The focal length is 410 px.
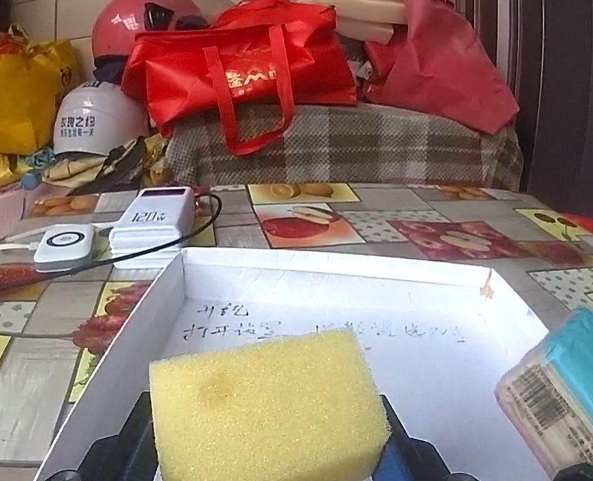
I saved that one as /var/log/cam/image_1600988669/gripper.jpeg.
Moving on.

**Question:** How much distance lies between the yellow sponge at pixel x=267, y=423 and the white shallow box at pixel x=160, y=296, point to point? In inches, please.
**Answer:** 7.3 inches

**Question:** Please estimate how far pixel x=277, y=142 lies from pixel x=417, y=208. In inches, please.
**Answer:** 11.4 inches

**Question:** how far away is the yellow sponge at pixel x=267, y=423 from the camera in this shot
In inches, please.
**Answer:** 3.5 inches

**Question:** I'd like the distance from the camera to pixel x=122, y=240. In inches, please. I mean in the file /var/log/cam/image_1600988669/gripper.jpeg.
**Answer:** 13.9 inches

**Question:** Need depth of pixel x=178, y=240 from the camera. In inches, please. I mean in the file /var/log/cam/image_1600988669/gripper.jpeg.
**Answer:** 14.0 inches

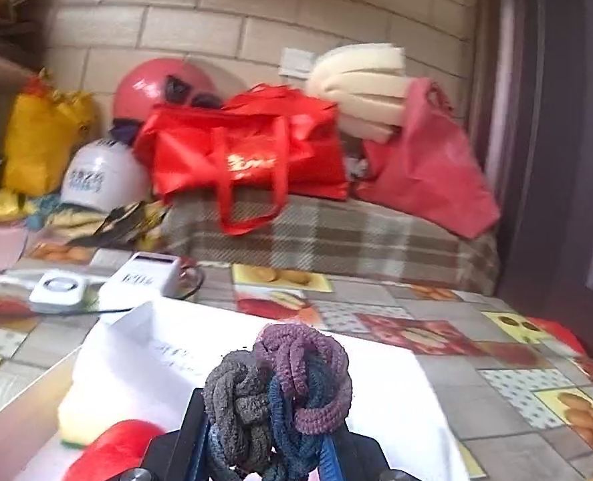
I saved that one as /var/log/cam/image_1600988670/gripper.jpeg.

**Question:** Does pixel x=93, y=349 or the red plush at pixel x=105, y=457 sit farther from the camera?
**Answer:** pixel x=93, y=349

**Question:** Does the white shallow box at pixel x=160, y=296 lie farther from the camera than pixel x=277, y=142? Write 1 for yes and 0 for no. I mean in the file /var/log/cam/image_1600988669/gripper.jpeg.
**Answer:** 0

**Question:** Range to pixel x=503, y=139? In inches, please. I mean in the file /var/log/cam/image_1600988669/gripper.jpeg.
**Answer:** 30.1 inches

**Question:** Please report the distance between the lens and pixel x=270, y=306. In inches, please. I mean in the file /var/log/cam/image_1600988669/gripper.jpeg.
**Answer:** 11.9 inches

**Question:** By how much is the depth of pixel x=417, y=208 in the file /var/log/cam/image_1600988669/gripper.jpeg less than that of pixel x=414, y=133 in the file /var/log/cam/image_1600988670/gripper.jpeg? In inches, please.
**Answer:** 9.1 inches

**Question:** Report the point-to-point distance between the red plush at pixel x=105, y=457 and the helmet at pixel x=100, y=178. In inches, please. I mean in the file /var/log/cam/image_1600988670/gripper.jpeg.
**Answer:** 30.8 inches

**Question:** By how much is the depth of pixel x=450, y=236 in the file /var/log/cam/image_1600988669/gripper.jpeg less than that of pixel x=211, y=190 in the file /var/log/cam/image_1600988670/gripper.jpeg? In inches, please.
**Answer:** 11.1 inches

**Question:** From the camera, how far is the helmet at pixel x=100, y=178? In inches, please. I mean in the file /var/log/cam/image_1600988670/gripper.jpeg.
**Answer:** 31.3 inches

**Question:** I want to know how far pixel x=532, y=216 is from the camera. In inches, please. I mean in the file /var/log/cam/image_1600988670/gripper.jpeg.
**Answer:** 34.6 inches

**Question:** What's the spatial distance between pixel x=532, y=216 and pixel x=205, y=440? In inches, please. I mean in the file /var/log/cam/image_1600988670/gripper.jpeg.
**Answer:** 39.2 inches

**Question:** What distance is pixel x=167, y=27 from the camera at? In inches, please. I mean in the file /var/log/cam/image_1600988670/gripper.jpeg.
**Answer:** 38.9 inches

